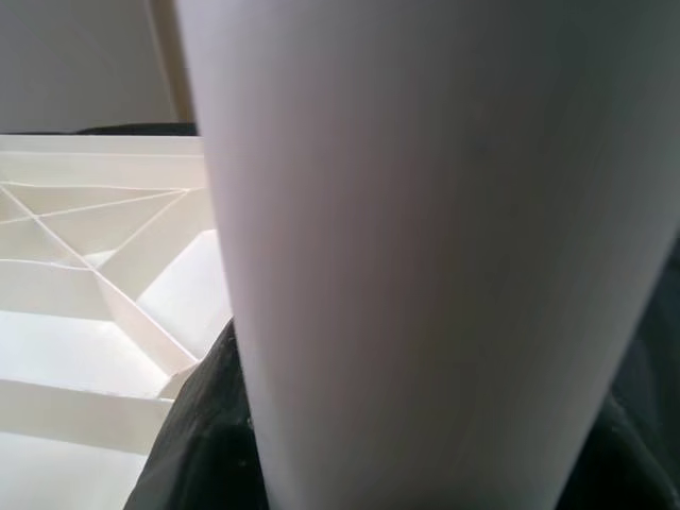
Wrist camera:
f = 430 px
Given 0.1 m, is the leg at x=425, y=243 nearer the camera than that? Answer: yes
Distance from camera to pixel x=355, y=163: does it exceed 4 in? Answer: no
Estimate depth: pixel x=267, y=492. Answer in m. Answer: 0.066 m.
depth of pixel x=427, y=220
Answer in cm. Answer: It's about 4.6 cm away.
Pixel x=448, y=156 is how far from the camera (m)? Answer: Pixel x=448, y=156 sits about 0.043 m away.
